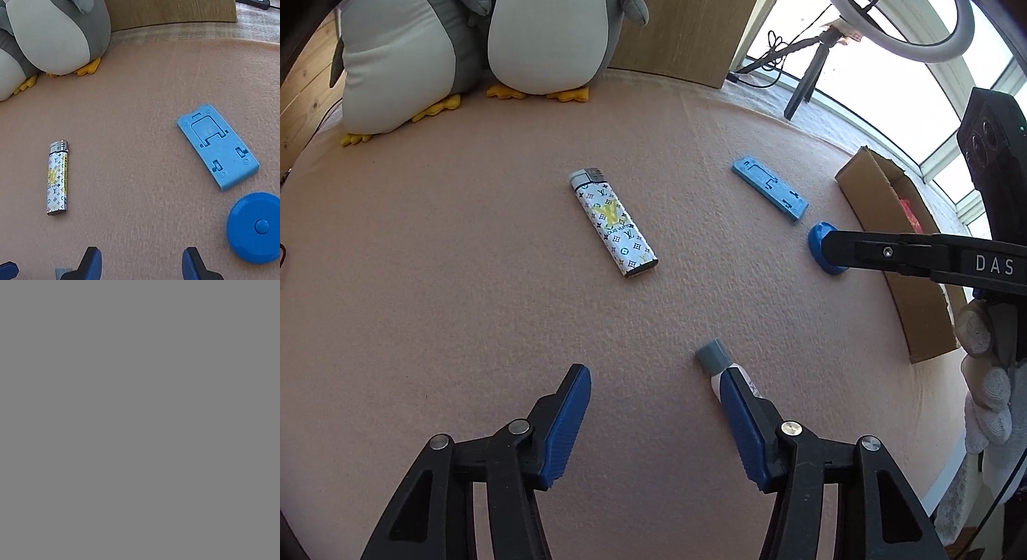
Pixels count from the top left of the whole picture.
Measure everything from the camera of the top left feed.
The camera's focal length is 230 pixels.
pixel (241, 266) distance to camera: 5.1 inches
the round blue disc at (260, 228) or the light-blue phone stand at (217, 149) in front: the round blue disc
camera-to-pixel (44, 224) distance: 8.1 inches
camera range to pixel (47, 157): 9.8 inches
